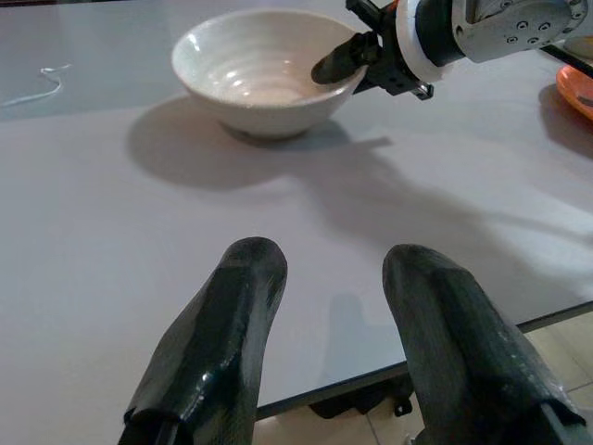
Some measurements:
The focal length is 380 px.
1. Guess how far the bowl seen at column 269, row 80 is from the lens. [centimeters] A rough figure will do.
37 centimeters
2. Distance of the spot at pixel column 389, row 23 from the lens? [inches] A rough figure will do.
10 inches
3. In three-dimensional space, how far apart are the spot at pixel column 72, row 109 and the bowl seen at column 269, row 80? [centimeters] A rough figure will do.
19 centimeters
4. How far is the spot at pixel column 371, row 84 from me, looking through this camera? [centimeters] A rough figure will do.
30 centimeters
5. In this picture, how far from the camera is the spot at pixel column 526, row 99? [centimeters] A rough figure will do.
40 centimeters
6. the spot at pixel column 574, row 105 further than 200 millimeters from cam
yes
